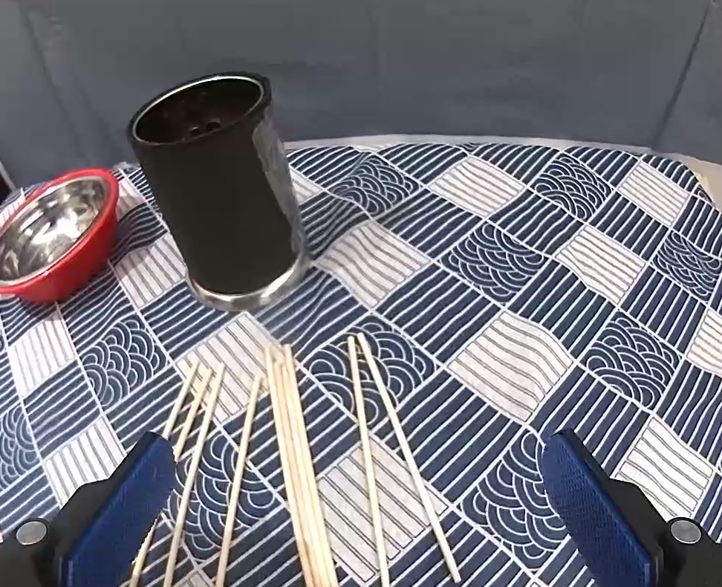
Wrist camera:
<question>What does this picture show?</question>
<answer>Two gripper fingers reach over a table with a patterned cloth, where thin wooden sticks lie in front of a black cylindrical container and a red bowl.</answer>
<question>What's the distance to the blue-and-white patterned tablecloth at (577, 349) from the camera position? (in millimetres) Digits only.</question>
<answer>326</answer>
<question>Tell me the distance between the camera and the spot at pixel (88, 103). (in millimetres) Digits only.</question>
<answer>465</answer>
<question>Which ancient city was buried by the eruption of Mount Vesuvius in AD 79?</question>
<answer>Pompeii</answer>
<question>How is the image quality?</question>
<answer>Evenly lit but slightly soft</answer>
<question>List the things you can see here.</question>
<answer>Thin wooden sticks, a black cylindrical container, a red bowl with a shiny metal inside, a patterned tablecloth, a grey backdrop and two blue gripper pads.</answer>
